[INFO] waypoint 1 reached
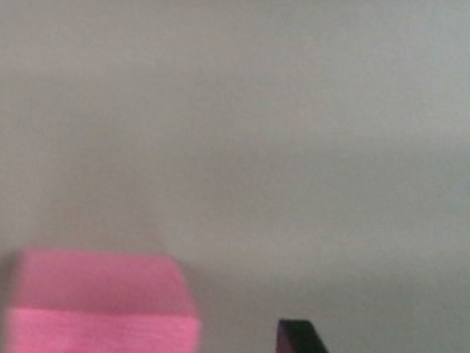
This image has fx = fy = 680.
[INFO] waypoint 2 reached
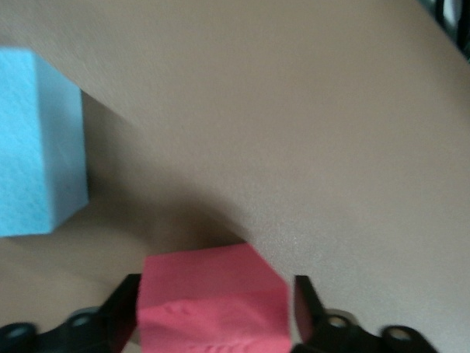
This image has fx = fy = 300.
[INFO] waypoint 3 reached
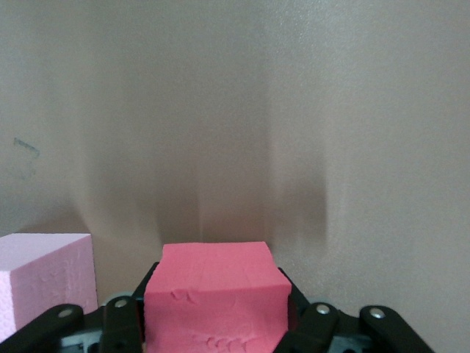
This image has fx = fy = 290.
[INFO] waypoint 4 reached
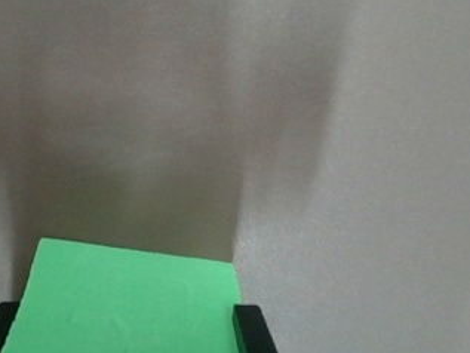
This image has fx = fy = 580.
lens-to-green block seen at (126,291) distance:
15.6 centimetres
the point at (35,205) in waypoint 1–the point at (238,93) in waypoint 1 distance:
8.9 centimetres
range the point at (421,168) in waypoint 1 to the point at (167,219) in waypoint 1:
10.5 centimetres
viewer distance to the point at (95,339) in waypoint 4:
13.5 centimetres
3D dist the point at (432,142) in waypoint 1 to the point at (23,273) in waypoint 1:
16.8 centimetres
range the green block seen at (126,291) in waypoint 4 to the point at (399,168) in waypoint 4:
9.0 centimetres
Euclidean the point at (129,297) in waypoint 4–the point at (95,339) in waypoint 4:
2.0 centimetres
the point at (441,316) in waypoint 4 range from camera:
20.2 centimetres
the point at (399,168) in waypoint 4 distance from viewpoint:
18.3 centimetres
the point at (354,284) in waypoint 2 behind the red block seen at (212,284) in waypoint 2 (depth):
7.4 centimetres
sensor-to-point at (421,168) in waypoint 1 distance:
28.9 centimetres
